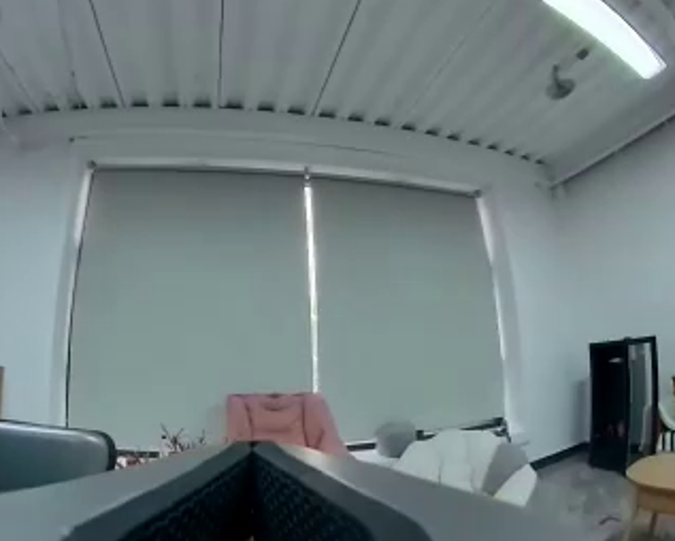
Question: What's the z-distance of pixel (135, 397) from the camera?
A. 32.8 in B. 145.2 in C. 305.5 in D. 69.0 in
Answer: D

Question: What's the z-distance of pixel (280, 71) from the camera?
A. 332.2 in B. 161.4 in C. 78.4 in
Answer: C

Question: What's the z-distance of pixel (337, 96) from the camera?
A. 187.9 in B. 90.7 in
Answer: B

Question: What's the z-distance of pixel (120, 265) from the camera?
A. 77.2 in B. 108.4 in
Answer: A

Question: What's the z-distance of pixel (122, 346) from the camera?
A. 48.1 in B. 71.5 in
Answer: B

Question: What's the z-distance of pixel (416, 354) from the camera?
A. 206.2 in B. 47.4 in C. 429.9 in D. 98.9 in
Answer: D

